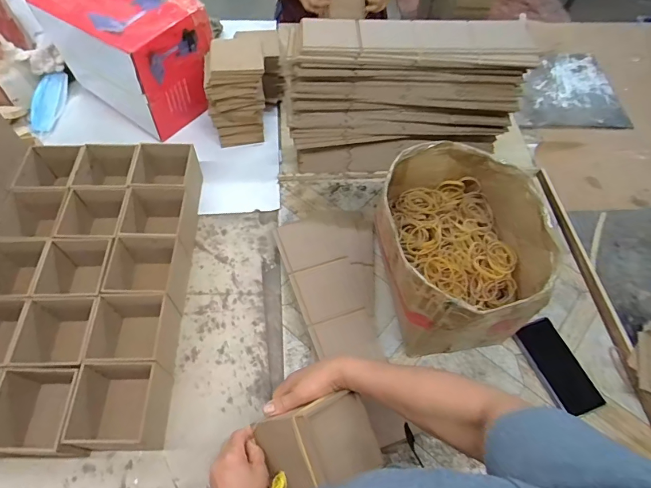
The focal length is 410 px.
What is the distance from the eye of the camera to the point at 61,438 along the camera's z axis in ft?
1.78

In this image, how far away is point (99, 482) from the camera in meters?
0.60

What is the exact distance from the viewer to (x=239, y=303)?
772 mm

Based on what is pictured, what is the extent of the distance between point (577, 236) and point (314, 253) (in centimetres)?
55.3

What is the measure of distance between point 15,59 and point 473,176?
3.697 ft

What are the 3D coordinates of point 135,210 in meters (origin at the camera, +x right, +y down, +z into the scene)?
(-0.383, -0.067, 0.789)

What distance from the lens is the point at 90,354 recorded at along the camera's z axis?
601 mm

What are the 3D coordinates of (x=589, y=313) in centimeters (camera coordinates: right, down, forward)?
(49.5, 13.0, 80.0)

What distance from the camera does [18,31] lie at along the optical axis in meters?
1.04

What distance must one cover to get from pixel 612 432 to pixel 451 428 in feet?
1.38

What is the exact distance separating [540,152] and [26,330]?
1177mm

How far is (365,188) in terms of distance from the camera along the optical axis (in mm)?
936

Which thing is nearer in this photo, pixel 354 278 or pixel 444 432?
pixel 444 432

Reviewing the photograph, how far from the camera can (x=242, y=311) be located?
763 millimetres

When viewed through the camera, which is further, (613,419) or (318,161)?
(318,161)

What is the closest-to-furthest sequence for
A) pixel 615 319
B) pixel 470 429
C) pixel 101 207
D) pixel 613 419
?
pixel 470 429
pixel 613 419
pixel 615 319
pixel 101 207

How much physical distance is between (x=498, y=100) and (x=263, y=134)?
1.695 ft

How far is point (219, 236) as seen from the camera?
851 mm

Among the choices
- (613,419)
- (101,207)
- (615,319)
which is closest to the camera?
(613,419)

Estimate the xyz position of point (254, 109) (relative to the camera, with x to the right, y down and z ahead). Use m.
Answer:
(-0.165, -0.310, 0.924)

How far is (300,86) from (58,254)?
0.55 metres

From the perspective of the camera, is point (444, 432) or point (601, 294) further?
point (601, 294)

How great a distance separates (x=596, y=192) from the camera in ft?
3.19
